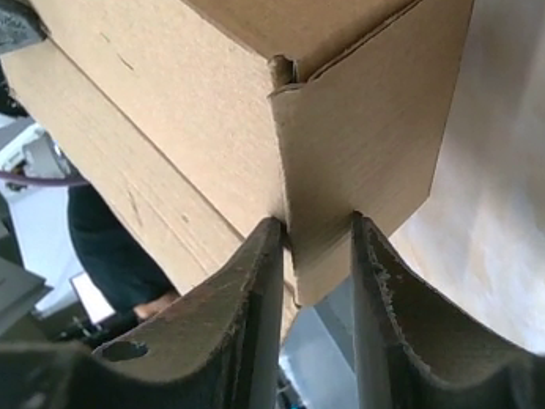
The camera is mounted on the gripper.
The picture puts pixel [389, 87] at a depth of 12.1 cm.
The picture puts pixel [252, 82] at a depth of 10.6 cm.
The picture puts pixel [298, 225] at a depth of 13.7 cm.
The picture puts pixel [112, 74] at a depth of 18.3 cm.
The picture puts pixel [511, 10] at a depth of 11.1 cm.
